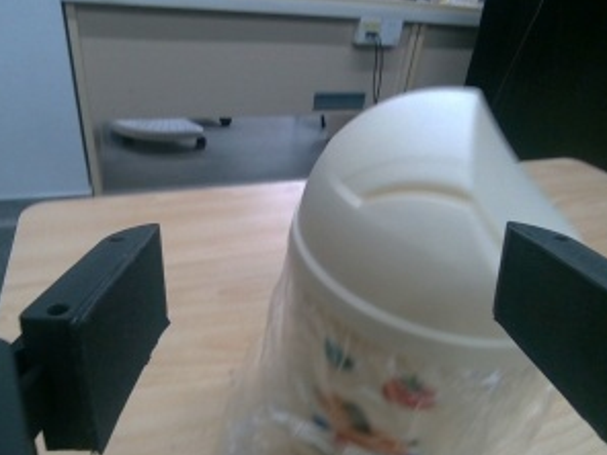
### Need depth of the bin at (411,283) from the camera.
161mm

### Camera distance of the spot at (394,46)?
1637mm

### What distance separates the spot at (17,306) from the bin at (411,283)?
302mm

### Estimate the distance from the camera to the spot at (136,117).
1434mm

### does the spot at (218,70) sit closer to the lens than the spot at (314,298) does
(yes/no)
no

